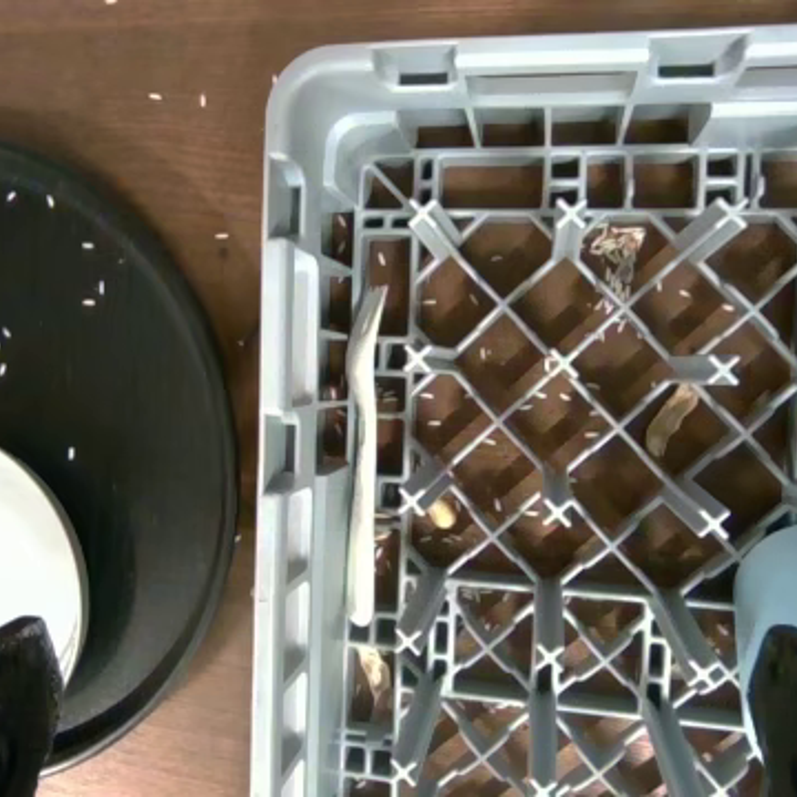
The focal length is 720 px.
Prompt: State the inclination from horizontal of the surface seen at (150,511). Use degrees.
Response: Approx. 1 deg.

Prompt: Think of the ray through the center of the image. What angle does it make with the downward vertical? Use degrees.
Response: Approx. 12 deg.

